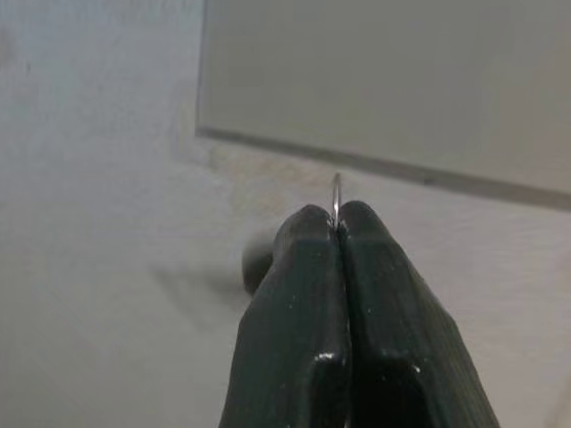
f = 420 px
What's the z-distance of the point at (223, 65) from the camera (centimeters)? Use a full sentence.
Relative to the camera, the point at (223, 65) sits at a depth of 21.3 centimetres.
Determine whether the point at (52, 295) is positioned at a distance of less than 14 centimetres from the camera.
No
Estimate how far from the lens the point at (367, 169) is. In centimeters, please. Use a full sentence.
From the lens, the point at (367, 169) is about 21.7 centimetres away.
Out of the point at (135, 92) and the point at (141, 317), which one is the farther away? Use a full sentence.
Depth comparison of the point at (135, 92) and the point at (141, 317): the farther is the point at (141, 317).
Report the depth difference of the point at (220, 230) with respect to the point at (537, 5). In centimeters, please. Use a full sentence.
Measured from the camera, the point at (220, 230) sits behind the point at (537, 5) by 9.4 centimetres.
